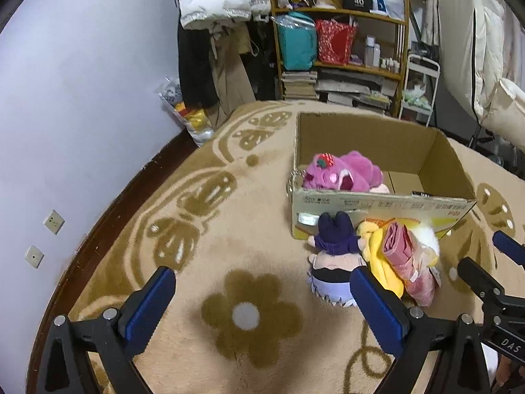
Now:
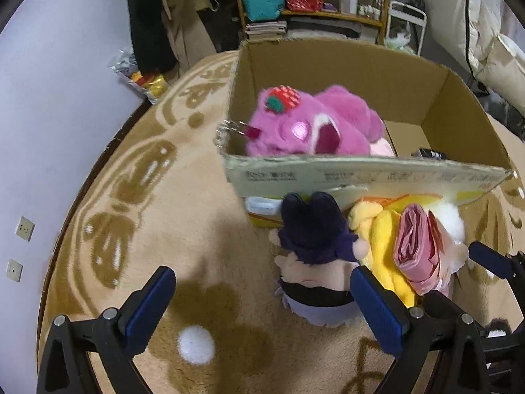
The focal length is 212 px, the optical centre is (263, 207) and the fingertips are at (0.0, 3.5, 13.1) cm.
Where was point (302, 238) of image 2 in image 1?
[329, 237]
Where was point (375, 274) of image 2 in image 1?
[372, 267]
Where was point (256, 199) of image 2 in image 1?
[305, 214]
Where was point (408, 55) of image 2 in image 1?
[408, 122]
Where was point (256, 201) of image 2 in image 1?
[304, 216]
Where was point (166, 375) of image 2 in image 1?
[217, 340]
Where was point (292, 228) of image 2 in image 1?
[324, 232]
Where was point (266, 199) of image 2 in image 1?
[310, 215]
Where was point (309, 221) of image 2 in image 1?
[334, 228]
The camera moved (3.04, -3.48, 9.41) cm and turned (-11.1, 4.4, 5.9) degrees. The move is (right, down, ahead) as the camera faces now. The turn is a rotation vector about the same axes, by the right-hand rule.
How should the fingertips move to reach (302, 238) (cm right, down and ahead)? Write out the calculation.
Same point in image 1: (329, 237)
Lens distortion: small
Without the rotation = (329, 237) rotated by (11.1, -4.4, -5.9) degrees = (312, 190)
Parallax in y = 190 - 238 = -48 px
Pixels from centre = 190 - 207 = -17 px
Depth = (focal length * move down - pixels from centre * move ahead) / parallax = (212 * (-3.48) - (-17) * 9.41) / (-48) = (-737.76 - (-159.97)) / (-48) = -577.79 / (-48) = 12.0 cm
Right of the camera = (x - centre x) * depth / focal length = (302 - 263) * 12.0 / 212 = 2.2 cm
Down from the camera = (y - centre y) * depth / focal length = (238 - 207) * 12.0 / 212 = 1.8 cm
Offset = (right, down, depth) - fingertips = (2.2, 1.8, 12.0) - (0.0, 3.5, 13.1) = (2.2, -1.7, -1.1) cm
Between the fingers? no
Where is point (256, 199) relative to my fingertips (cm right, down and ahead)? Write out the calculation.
Same point in image 1: (305, 214)
Lens distortion: small
Without the rotation = (305, 214) rotated by (11.1, -4.4, -5.9) degrees = (287, 169)
Parallax in x = 287 - 256 = 31 px
Pixels from centre = 287 - 263 = 24 px
Depth = (focal length * move right - pixels from centre * move ahead) / parallax = (212 * 3.04 - 24 * 9.41) / 31 = (644.48 - 225.84) / 31 = 418.64 / 31 = 13.5 cm
Right of the camera = (x - centre x) * depth / focal length = (256 - 263) * 13.5 / 212 = -0.4 cm
Down from the camera = (y - centre y) * depth / focal length = (199 - 207) * 13.5 / 212 = -0.5 cm
Offset = (right, down, depth) - fingertips = (-0.4, -0.5, 13.5) - (0.0, 3.5, 13.1) = (-0.4, -4.0, 0.4) cm
Between the fingers? no
